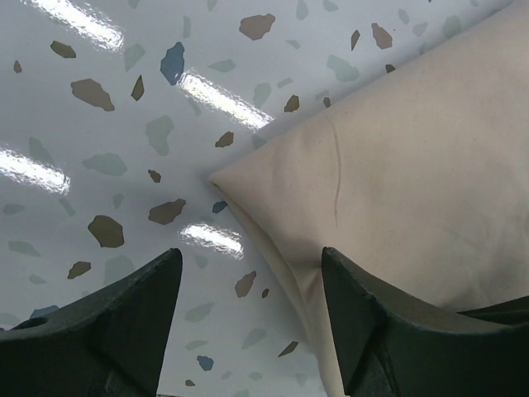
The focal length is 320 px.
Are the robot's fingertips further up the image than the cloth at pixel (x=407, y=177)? No.
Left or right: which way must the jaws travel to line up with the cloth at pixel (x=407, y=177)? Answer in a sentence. I'd say right.
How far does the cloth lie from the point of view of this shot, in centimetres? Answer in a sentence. Its depth is about 18.2 cm.
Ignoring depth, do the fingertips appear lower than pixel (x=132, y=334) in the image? No.
